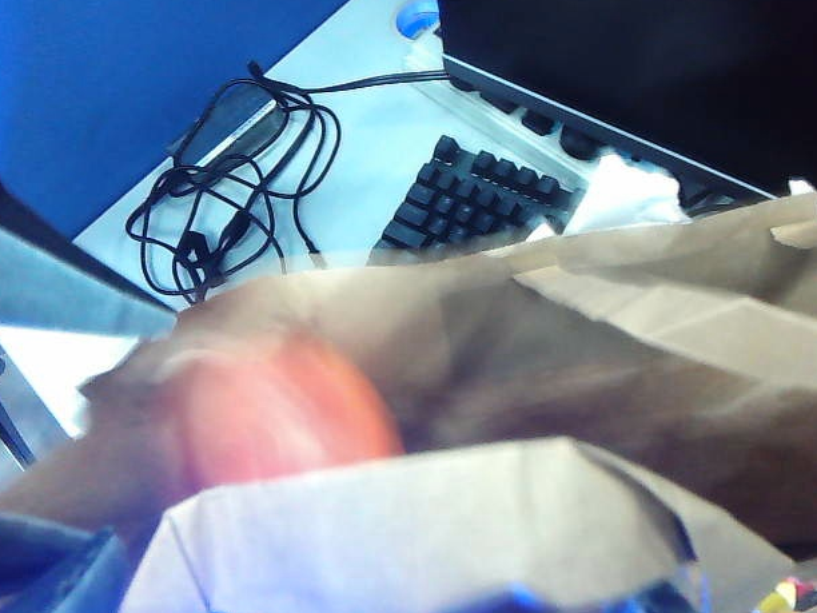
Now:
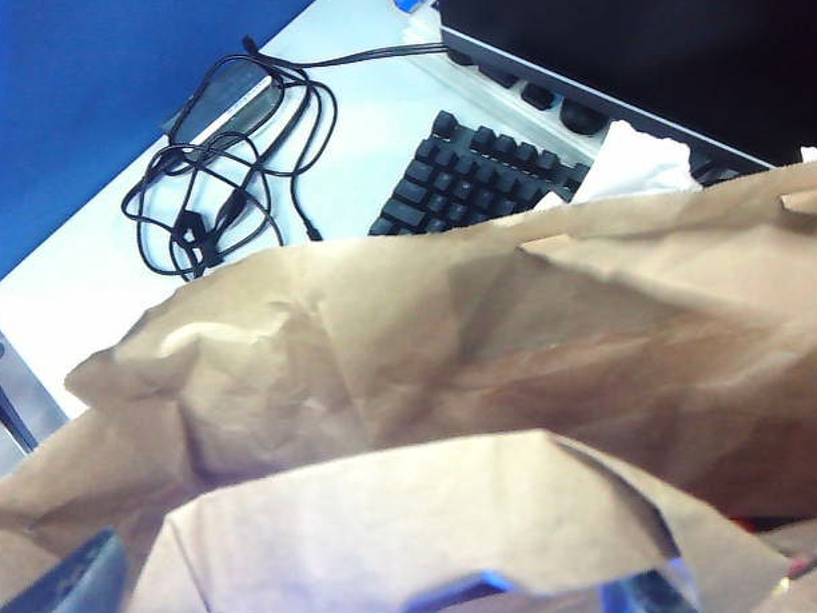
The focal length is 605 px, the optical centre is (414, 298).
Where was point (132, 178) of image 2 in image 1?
[137, 199]
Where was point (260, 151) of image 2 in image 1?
[265, 173]
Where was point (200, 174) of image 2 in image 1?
[205, 195]
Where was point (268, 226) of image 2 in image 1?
[271, 247]
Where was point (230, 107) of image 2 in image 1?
[235, 130]
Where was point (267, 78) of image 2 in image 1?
[272, 101]
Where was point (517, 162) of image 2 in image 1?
[517, 186]
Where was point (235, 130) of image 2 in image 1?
[239, 152]
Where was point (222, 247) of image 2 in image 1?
[225, 267]
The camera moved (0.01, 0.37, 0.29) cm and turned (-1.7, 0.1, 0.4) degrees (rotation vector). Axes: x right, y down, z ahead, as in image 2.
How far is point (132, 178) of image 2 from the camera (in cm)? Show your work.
In image 1: (137, 199)
Lens distortion: small
Without the rotation = (137, 199) rotated by (1.7, -0.1, -0.4) degrees = (134, 182)
Shift in y = 182 − 178 = 4 px, too small to triangulate
Depth ≈ 59.1 cm
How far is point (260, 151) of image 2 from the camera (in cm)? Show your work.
In image 1: (265, 173)
Lens distortion: small
Without the rotation = (265, 173) rotated by (1.7, -0.1, -0.4) degrees = (262, 155)
Shift in y = 155 − 151 = 4 px, too small to triangulate
Depth ≈ 57.8 cm
